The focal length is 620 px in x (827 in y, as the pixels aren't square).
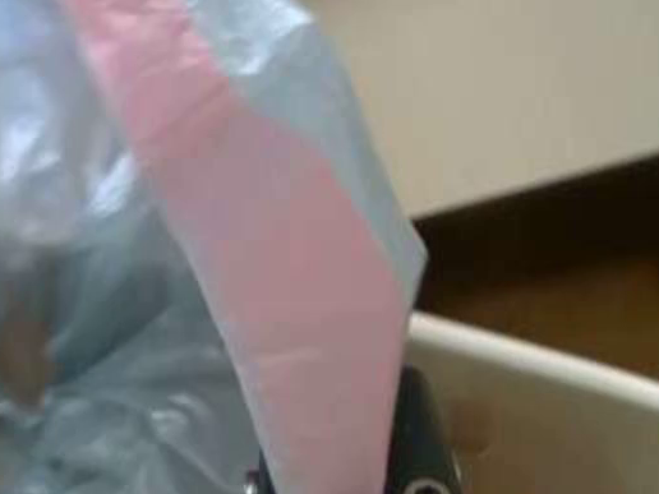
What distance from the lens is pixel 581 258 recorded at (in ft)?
1.957

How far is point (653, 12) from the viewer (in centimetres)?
26.4

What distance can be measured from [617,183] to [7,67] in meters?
0.608

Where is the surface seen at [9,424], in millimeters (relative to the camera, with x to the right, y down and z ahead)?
(-93, 39, 172)

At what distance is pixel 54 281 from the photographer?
16.0cm

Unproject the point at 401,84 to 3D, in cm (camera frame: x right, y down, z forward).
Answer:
(3.5, -6.0, 31.3)

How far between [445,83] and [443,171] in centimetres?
4.0

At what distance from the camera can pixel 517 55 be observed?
0.948ft

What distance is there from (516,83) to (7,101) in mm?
222

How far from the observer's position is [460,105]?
1.017ft

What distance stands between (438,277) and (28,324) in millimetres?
537

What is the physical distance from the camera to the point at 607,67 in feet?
0.919

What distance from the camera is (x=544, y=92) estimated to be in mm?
294

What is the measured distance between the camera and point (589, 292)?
1.855 ft

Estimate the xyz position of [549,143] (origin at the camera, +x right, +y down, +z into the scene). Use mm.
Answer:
(105, -37, 306)

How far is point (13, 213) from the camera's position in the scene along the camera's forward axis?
15.1cm
